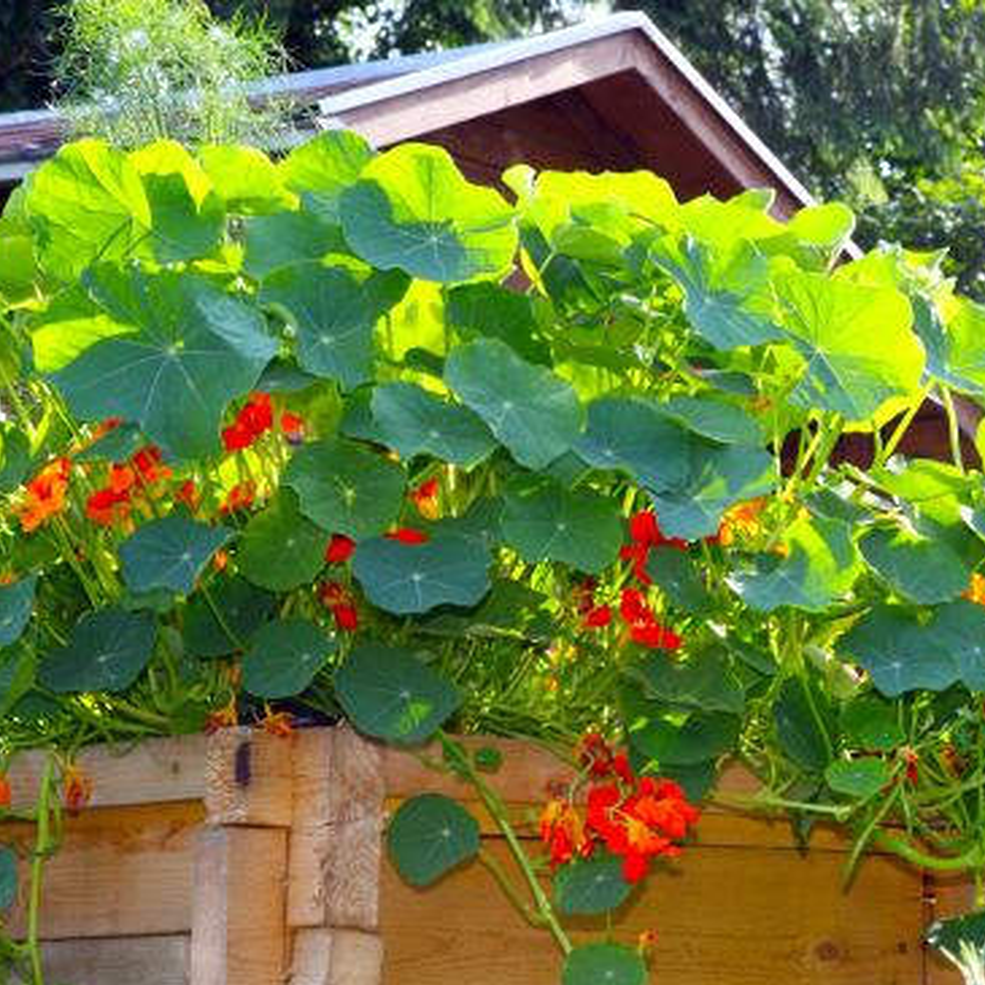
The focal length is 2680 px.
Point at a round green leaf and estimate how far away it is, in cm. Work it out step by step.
Pixel: (152, 354)
Edge pixels: (33, 325), (255, 381)
Span in pixels = sqrt((255 - 33)**2 + (381 - 325)**2) = 229 px
Physical span ~ 15.0 cm
Depth = focal length * physical span / span in pixels = 2680 * 15.0 / 229 = 175.5 cm
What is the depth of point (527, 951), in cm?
184.8
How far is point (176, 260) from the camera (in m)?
1.775
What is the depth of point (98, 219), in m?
1.801
